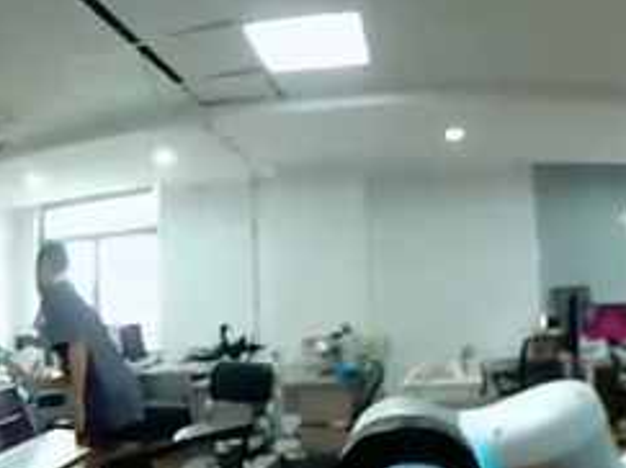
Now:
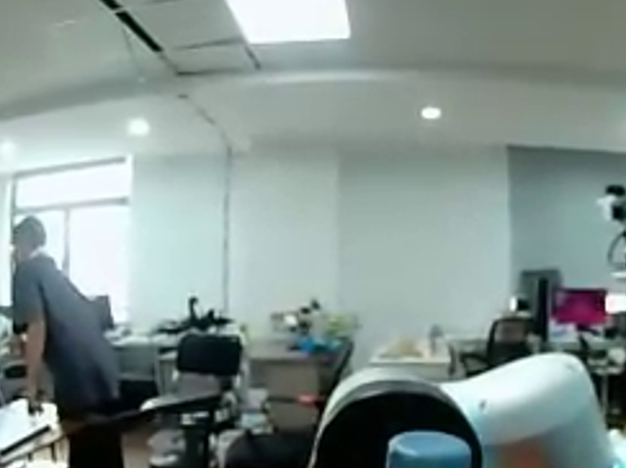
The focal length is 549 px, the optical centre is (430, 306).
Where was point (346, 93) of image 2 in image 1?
[369, 118]
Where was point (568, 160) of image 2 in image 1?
[592, 175]
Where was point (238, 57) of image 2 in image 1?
[259, 86]
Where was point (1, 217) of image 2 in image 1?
[29, 248]
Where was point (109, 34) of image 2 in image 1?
[130, 67]
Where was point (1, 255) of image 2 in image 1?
[29, 286]
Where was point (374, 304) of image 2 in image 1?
[405, 327]
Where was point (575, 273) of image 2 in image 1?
[605, 288]
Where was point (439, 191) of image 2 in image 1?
[465, 212]
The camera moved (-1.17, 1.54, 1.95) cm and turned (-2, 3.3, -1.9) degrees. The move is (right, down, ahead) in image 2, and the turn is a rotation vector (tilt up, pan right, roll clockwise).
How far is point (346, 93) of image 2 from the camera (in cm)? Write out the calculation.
Same point in image 1: (369, 118)
Lens distortion: too large to triangulate
Depth: about 354.3 cm
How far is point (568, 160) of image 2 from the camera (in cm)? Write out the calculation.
Same point in image 1: (592, 175)
Lens distortion: too large to triangulate
Depth: about 515.6 cm
